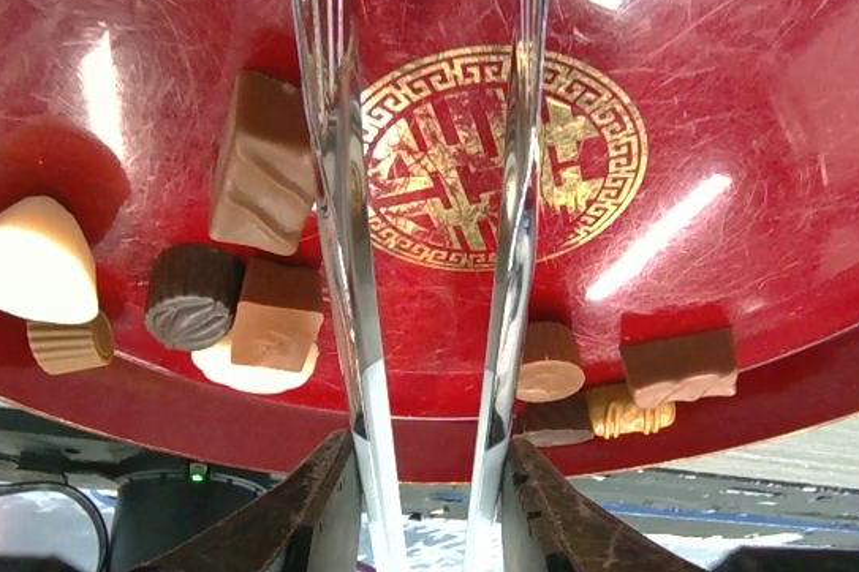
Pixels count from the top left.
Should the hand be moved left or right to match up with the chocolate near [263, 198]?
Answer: Left.
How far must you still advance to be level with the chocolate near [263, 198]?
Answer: ~0.029 meters.
